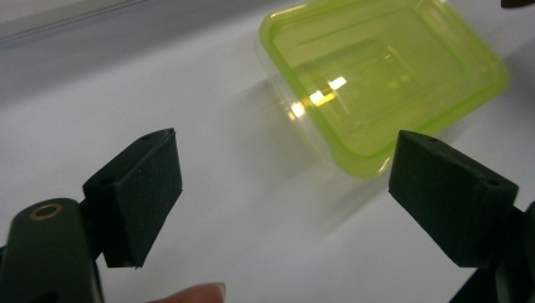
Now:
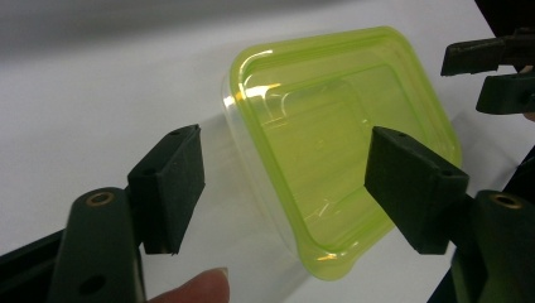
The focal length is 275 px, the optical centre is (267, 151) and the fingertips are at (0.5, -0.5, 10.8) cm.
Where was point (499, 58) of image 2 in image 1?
out of view
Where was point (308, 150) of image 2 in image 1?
[346, 100]
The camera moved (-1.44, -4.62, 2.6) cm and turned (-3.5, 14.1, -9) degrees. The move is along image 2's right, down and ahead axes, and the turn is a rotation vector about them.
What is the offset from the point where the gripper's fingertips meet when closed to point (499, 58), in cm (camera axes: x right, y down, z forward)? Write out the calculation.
Match in image 1: out of view, so can't triangulate
Depth by eye: about 20.7 cm
Right of the camera: about 17.6 cm
Down from the camera: about -7.1 cm
Offset = (right, down, depth) - fingertips = (17.6, -7.1, 20.7) - (0.5, -0.5, 10.8) = (17.1, -6.6, 9.9) cm
Is that point where the fingertips would close? no
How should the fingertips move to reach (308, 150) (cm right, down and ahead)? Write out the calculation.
Match in image 1: (346, 100)
Lens distortion: small
With the camera's turn undone = (346, 100) rotated by (3.5, -14.1, 9) degrees = (285, 92)
Shift in y = 92 - 150 = -58 px
Pixels from centre = 92 - 151 = -59 px
Depth = (focal length * move down - pixels from centre * move ahead) / shift = (275 * (-4.62) - (-59) * 2.6) / (-58) = (-1270.5 - (-153.4)) / (-58) = -1117.1 / (-58) = 19.3 cm
Right of the camera = (x - centre x) * depth / focal length = (308 - 267) * 19.3 / 275 = 2.9 cm
Down from the camera = (y - centre y) * depth / focal length = (150 - 151) * 19.3 / 275 = -0.1 cm
Offset = (right, down, depth) - fingertips = (2.9, -0.1, 19.3) - (0.5, -0.5, 10.8) = (2.4, 0.4, 8.5) cm
Is that point where the fingertips would close? no
